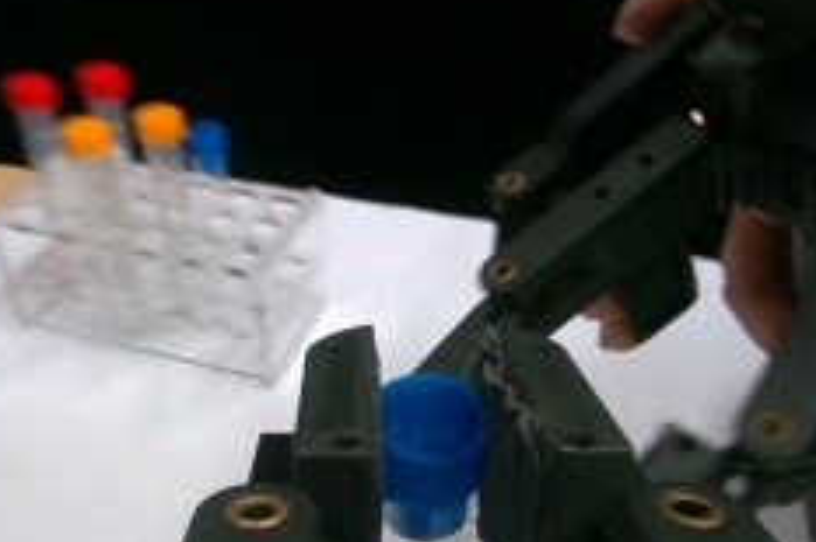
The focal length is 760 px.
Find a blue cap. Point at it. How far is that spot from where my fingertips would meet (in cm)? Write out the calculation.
Where the fingertips would meet: pixel (421, 419), depth ≈ 11.4 cm
Blue cap: pixel (432, 403), depth ≈ 9.4 cm
Forward = object depth - fingertip depth = 9.4 - 11.4 = -2.0 cm
Right of the fingertips ≈ 0.0 cm
Down from the fingertips ≈ -0.3 cm
Distance = sqrt(forward^2 + right^2 + down^2) = sqrt((-2.0)^2 + 0.0^2 + (-0.3)^2) = 2.0 cm
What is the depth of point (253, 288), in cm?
35.3
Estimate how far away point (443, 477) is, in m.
0.090
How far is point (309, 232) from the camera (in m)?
0.442
